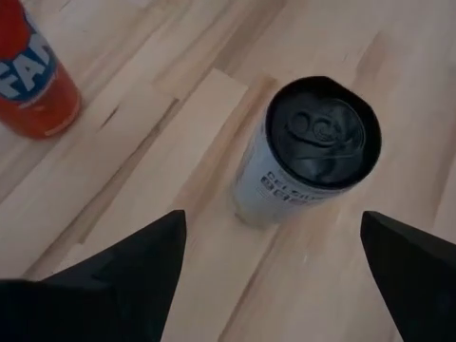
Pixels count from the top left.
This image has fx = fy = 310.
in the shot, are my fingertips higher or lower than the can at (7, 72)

Lower

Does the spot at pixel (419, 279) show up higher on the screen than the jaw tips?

No

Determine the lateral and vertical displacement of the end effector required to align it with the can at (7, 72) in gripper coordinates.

157 mm left and 50 mm up

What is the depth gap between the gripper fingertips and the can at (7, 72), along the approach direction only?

Approx. 94 mm

